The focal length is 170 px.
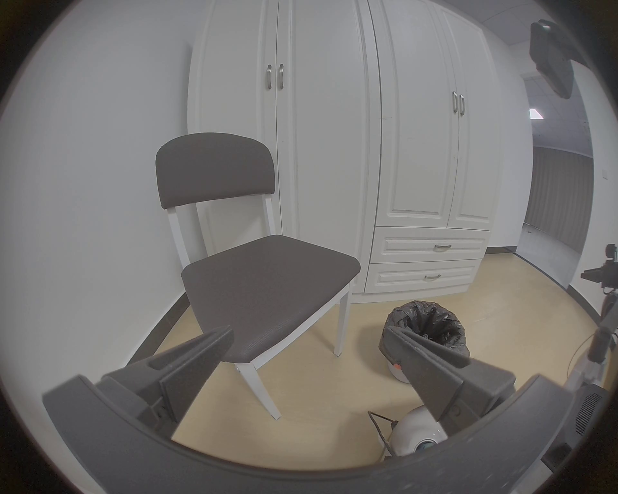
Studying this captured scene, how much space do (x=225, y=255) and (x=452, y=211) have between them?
980 millimetres

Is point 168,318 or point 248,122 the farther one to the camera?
point 168,318

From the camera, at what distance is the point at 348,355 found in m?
0.599

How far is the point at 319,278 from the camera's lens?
14.40 inches

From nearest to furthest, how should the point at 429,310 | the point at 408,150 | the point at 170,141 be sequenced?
the point at 170,141 < the point at 429,310 < the point at 408,150

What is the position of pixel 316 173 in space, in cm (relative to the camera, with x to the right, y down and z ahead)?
(2.8, -28.3, 60.8)

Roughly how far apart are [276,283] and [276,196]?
16.31 inches

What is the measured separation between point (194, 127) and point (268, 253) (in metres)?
0.639

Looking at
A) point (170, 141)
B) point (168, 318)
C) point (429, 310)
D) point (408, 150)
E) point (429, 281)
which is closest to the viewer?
point (170, 141)

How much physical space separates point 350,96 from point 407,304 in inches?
31.31

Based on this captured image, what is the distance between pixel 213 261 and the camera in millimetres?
436

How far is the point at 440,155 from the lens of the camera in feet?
1.793

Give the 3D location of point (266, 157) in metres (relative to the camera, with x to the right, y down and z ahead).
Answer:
(-0.153, -0.322, 0.543)

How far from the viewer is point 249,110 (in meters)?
0.505

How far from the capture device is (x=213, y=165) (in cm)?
41.7

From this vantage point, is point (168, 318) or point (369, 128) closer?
point (369, 128)

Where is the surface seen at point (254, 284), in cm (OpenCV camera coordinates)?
(-11.7, 7.8, 34.4)

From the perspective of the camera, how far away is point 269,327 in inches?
9.48

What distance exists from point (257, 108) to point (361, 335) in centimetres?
104.1

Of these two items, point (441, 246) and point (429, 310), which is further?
point (441, 246)

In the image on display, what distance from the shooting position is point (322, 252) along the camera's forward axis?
48.5cm

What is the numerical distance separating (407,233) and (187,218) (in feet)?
3.668

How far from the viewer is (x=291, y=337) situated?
0.978ft
